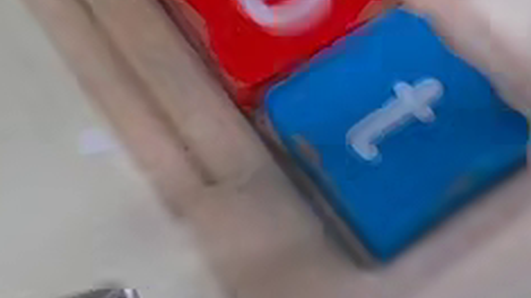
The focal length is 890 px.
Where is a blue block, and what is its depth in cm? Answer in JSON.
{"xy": [394, 127], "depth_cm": 14.4}
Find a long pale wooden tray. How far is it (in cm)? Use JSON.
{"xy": [294, 285], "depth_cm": 15.0}
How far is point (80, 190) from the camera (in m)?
0.158
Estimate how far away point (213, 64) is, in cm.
15.4
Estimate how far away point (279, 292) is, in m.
0.150
